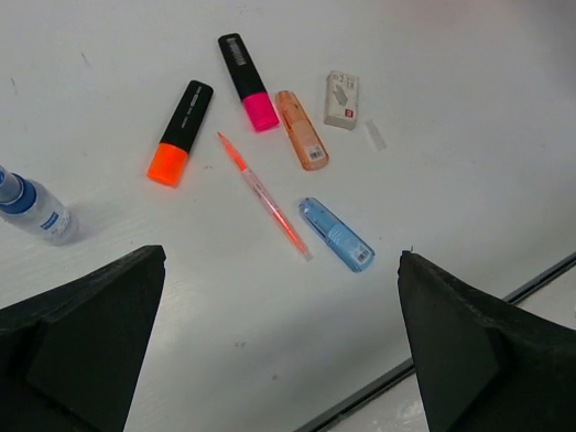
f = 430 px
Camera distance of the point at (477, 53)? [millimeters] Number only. 503
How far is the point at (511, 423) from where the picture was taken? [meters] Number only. 0.070
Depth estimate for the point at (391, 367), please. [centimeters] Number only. 39.0
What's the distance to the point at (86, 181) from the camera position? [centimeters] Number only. 37.3
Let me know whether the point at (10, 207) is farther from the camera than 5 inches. Yes
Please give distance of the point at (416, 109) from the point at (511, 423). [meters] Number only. 0.435
